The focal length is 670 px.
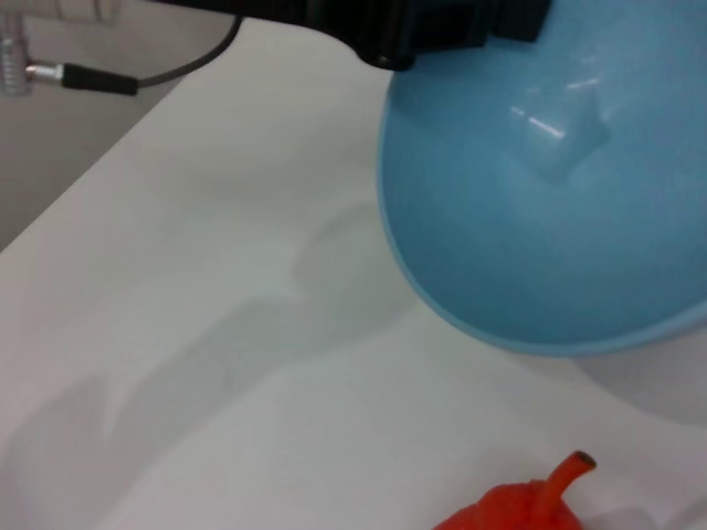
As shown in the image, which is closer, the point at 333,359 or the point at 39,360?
the point at 333,359

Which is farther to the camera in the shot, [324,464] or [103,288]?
[103,288]

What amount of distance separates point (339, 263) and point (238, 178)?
0.156m

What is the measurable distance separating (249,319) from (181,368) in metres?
0.047

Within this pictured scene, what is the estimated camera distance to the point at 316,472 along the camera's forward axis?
291mm

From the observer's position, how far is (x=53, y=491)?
0.366m

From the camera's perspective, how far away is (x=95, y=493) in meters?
0.350

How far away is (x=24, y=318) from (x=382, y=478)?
36.3cm

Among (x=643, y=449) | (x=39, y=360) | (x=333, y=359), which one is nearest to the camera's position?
(x=643, y=449)

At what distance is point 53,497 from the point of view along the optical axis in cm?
36.3

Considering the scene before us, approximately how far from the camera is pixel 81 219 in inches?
22.71

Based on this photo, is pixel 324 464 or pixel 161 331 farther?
pixel 161 331

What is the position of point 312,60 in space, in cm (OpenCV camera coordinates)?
(-4.1, -17.4, 56.4)

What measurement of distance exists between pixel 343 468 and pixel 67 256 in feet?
1.180

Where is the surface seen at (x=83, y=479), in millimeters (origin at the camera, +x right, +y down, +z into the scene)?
(-149, 114, 362)

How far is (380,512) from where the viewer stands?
0.264 meters

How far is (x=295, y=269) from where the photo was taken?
0.390m

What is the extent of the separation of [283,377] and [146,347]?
0.119m

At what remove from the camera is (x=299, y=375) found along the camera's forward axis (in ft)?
1.091

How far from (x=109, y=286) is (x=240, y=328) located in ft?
0.502

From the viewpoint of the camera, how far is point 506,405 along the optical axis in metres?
0.268

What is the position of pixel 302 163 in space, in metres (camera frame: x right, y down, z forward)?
(-0.041, -0.071, 0.463)

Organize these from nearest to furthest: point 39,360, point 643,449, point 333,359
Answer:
point 643,449, point 333,359, point 39,360
